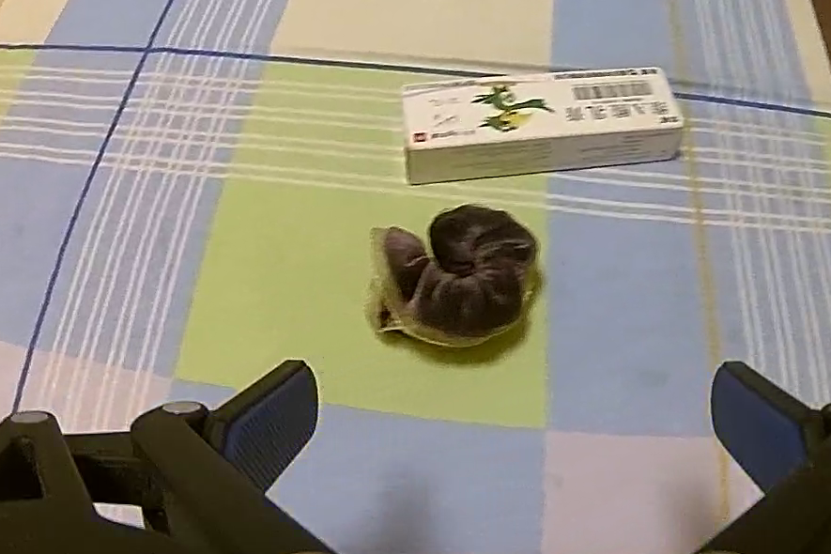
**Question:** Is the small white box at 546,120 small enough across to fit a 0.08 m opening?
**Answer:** Yes.

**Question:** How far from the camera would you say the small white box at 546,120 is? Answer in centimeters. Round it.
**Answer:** 30 cm.

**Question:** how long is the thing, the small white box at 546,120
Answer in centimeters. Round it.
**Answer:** 12 cm.

